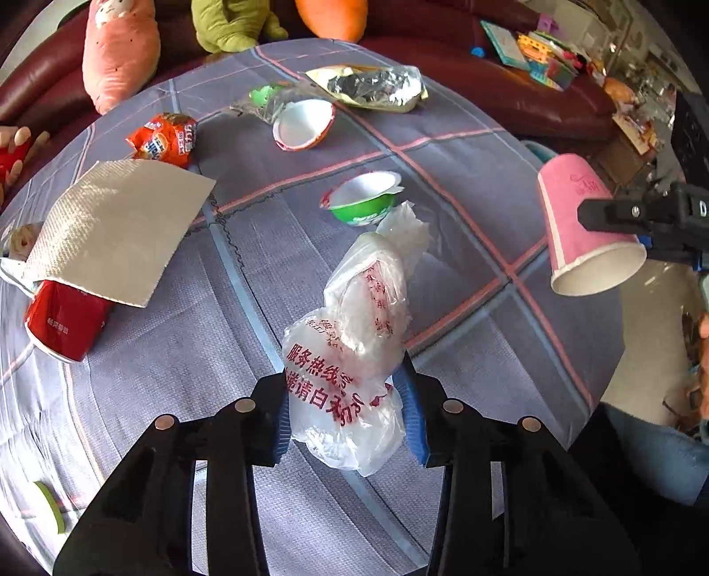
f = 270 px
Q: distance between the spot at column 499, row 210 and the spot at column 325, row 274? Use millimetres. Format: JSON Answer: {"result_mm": 167}
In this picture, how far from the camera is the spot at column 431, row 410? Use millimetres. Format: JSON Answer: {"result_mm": 76}
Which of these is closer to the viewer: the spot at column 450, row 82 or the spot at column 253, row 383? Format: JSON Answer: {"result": "spot at column 253, row 383"}
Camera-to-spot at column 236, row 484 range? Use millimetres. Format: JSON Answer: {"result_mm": 47}
